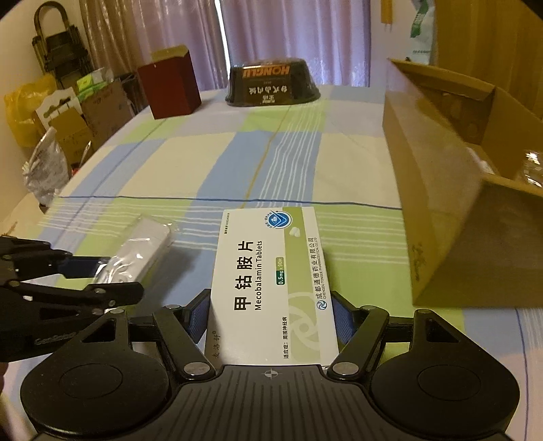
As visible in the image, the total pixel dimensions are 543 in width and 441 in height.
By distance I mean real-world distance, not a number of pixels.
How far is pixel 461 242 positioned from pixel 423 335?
0.086 m

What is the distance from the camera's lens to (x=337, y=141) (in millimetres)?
357

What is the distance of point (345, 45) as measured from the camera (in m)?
1.030

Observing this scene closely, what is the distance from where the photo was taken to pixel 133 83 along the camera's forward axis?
51.89 inches

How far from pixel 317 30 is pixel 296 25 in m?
0.116

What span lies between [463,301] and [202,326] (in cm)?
19.4

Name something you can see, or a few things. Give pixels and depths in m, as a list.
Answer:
- open brown cardboard carton (441,190): 0.140 m
- white-and-green cardboard tablet box (272,277): 0.136 m

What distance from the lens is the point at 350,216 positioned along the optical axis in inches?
10.01

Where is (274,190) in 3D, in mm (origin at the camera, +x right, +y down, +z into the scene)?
(4, -52, 294)

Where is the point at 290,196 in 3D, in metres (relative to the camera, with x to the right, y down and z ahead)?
(0.023, -0.044, 0.285)

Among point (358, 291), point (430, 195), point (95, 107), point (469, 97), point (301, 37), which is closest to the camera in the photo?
point (430, 195)

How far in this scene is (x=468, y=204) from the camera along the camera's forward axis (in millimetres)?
102

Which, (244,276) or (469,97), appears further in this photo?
(469,97)

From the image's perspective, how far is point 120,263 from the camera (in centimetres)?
18.8

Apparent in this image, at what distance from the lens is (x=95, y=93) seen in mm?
850

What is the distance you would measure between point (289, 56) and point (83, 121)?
3.691 feet

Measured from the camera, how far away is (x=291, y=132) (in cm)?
39.0

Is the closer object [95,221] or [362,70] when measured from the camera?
[95,221]
